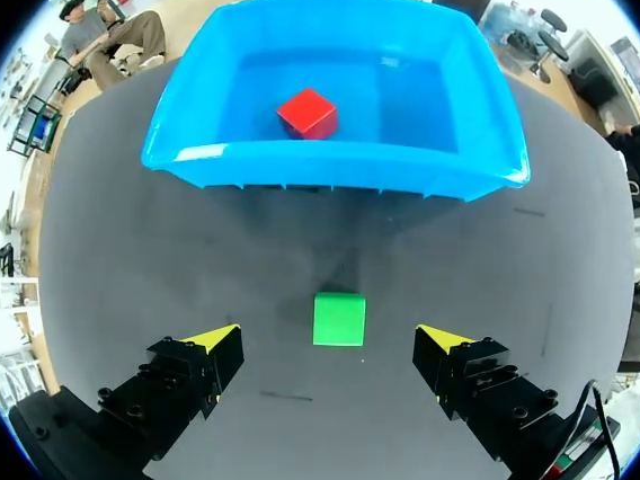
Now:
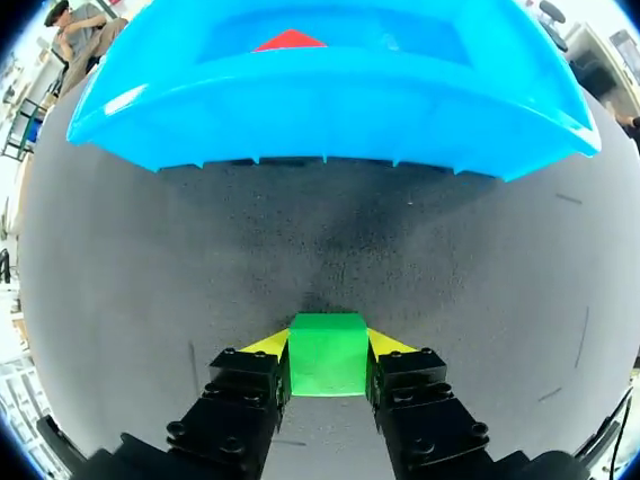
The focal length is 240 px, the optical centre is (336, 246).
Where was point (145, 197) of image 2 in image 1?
[191, 208]
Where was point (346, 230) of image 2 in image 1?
[347, 237]
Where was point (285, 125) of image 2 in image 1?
[309, 169]
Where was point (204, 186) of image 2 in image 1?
[244, 203]
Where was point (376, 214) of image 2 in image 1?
[368, 226]
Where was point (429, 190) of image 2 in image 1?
[406, 210]
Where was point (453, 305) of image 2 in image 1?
[423, 292]
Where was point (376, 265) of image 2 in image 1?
[367, 261]
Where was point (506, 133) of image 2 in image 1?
[454, 174]
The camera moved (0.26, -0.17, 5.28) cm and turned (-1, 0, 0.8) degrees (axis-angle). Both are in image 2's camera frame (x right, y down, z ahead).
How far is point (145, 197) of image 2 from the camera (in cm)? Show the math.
In image 1: (191, 208)
Lens distortion: too large to triangulate
Depth by eye ≈ 11.2 cm
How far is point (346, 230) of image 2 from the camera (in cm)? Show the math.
In image 1: (347, 237)
Lens distortion: small
Corrected for the turn = (347, 237) rotated by (1, 0, -0.8) degrees = (347, 233)
Parallax in y = 233 - 230 = 3 px, too small to triangulate
Depth by eye ≈ 11.2 cm
